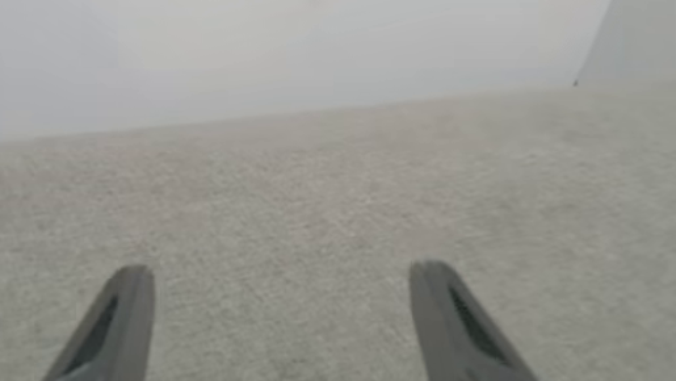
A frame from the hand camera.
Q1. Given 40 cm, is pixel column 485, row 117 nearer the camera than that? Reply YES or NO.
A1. YES

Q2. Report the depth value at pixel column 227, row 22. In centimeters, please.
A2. The depth is 44.1 cm.

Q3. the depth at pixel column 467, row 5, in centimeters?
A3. About 56.9 cm from the camera.

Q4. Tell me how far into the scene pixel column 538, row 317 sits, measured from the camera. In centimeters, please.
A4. The depth is 19.3 cm.

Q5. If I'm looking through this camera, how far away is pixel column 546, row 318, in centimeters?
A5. The camera is 19.3 cm from pixel column 546, row 318.

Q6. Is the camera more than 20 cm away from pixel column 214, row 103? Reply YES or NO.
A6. YES

